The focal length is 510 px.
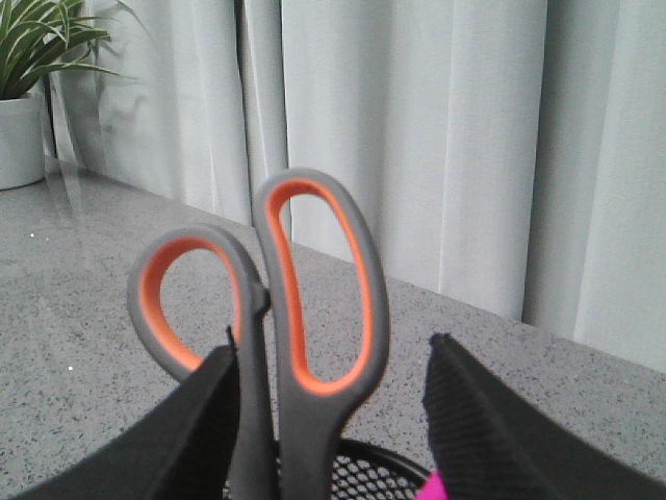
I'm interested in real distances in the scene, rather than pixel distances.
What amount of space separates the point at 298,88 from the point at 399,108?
107 millimetres

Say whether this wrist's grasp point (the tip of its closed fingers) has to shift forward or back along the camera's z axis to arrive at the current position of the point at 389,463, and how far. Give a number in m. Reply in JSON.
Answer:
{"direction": "forward", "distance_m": 0.040}

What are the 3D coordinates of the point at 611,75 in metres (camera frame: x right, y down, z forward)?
(0.181, -0.108, 0.340)

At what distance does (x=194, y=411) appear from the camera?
0.084 meters

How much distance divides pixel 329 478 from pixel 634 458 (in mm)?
231

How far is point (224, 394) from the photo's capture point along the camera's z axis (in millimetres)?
95

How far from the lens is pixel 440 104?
0.453 meters

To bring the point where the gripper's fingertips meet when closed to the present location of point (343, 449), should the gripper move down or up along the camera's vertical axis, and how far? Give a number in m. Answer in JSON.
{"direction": "down", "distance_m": 0.035}

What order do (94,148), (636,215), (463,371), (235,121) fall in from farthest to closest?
(94,148)
(235,121)
(636,215)
(463,371)

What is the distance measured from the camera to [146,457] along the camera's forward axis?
0.071 meters

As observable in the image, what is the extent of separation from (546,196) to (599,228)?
53mm

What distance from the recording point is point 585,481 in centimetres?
6.2

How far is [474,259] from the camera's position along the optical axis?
43.8cm

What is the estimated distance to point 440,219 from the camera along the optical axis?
0.471 metres

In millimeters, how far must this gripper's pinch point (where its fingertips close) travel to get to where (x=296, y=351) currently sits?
14

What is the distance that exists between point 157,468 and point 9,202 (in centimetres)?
80.0

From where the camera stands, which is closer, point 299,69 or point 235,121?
point 299,69

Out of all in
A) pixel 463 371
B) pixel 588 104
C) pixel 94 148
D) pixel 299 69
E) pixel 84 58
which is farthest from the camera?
pixel 94 148

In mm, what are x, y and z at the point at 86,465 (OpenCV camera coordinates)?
(-34, 31, 70)

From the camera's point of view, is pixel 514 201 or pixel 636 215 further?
pixel 514 201

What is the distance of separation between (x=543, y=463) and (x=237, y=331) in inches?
3.12

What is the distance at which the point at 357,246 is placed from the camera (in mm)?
148

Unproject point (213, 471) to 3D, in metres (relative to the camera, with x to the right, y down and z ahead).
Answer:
(-0.021, 0.040, 0.089)

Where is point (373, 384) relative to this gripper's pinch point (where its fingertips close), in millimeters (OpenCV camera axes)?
(8, 3, 6)

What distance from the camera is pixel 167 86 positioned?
2.261 ft

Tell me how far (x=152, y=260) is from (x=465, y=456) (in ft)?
0.300

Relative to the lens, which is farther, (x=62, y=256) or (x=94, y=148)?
(x=94, y=148)
